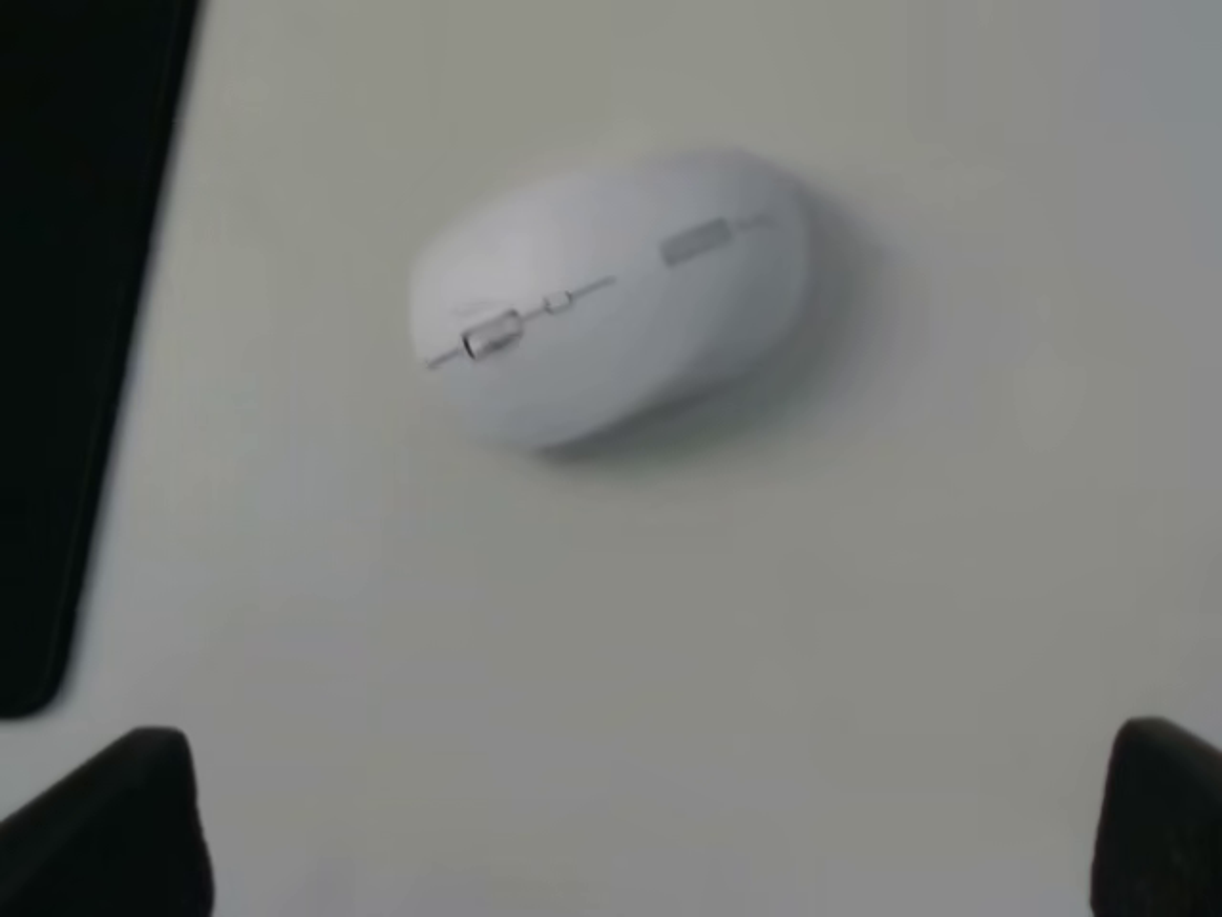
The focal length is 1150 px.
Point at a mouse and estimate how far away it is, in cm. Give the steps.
Position in the image: (610, 297)
Opposite edges: (423, 363), (805, 212)
Size in the image = √((805 − 423)² + (363 − 212)²) = 411 px
True size ≈ 10.5 cm
Depth = focal length × true size ÷ size in the image = 1150 × 10.5 ÷ 411 = 29.4 cm
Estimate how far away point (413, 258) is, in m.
0.31
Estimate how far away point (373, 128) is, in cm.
30.8
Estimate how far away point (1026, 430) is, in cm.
30.6
